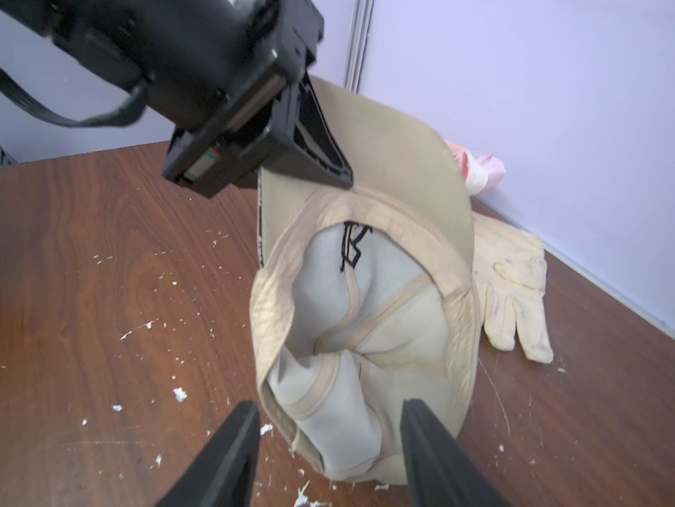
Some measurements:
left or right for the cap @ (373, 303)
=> right
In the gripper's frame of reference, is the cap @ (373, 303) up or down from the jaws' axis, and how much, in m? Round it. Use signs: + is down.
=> 0.05
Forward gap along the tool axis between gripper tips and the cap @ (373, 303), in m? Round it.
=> 0.13
